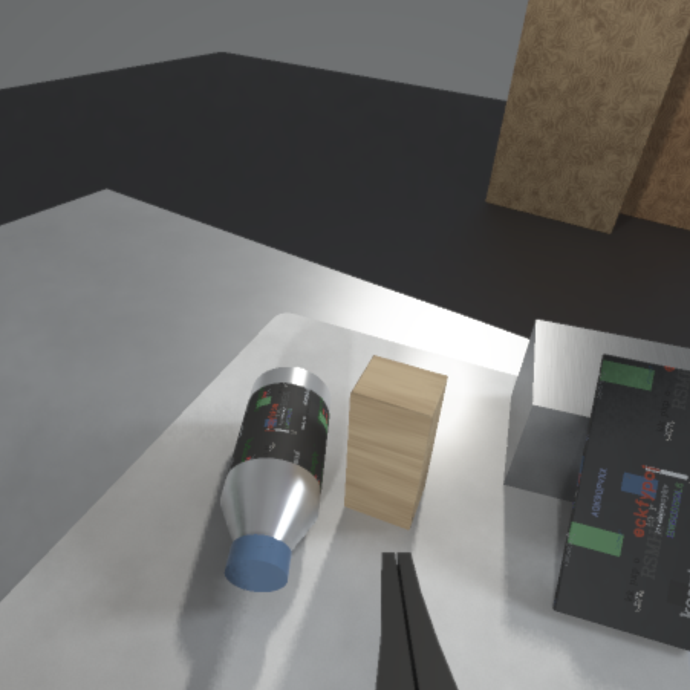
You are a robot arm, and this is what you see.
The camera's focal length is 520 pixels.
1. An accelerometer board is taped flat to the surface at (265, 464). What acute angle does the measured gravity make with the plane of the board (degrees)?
85 degrees
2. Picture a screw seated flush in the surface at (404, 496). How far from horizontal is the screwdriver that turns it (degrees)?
0 degrees
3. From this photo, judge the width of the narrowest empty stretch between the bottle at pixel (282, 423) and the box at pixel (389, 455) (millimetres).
13 millimetres
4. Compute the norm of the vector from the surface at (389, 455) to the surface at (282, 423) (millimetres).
63 millimetres
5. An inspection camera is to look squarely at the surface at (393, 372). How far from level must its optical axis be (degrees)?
90 degrees
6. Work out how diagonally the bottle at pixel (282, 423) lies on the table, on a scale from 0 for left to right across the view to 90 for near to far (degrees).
87 degrees
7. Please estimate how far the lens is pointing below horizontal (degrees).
37 degrees
